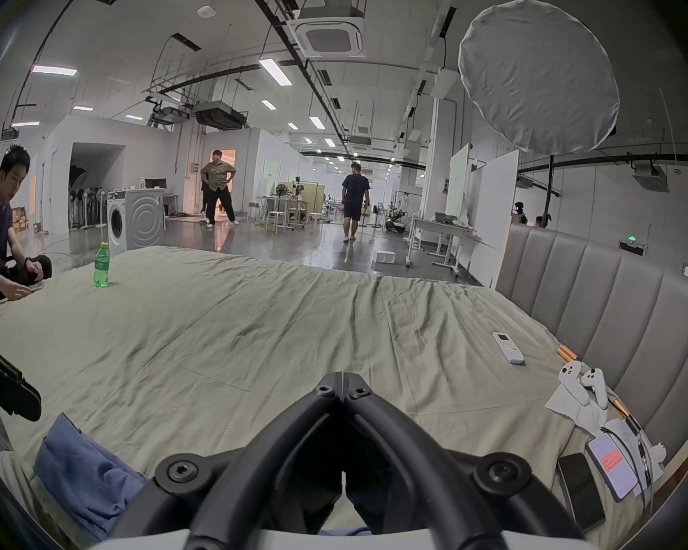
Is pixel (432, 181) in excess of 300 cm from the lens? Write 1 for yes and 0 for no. 1
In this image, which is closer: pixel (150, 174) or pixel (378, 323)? That's pixel (378, 323).
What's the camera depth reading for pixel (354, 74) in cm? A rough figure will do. Approximately 502 cm.
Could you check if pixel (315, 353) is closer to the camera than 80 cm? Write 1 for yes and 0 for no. 1
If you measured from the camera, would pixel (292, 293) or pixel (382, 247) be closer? Pixel (292, 293) sits closer.
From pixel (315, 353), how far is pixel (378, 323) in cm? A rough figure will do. 21 cm
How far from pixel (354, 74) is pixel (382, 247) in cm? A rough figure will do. About 519 cm.
